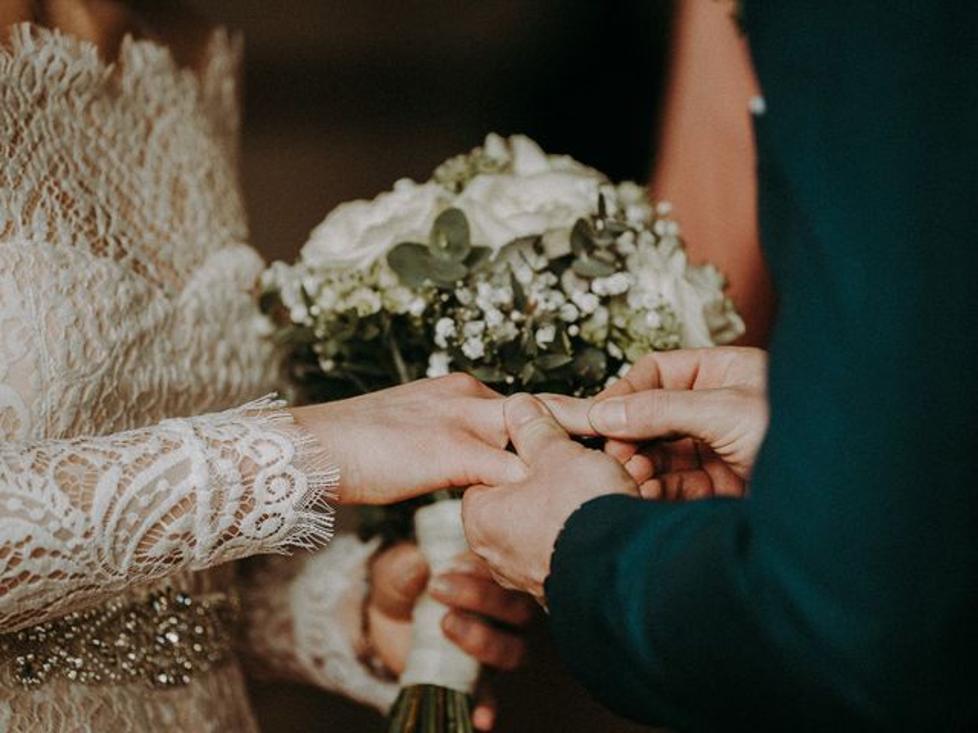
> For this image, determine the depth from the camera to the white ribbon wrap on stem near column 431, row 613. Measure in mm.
The depth is 847 mm.
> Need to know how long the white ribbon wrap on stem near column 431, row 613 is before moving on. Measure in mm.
Estimated 104 mm.
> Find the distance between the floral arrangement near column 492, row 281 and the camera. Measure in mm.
About 773 mm.
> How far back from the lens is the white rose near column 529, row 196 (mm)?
I'd say 798 mm.
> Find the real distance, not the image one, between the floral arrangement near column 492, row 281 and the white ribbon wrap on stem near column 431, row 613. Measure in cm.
Somewhere around 20.3 cm.
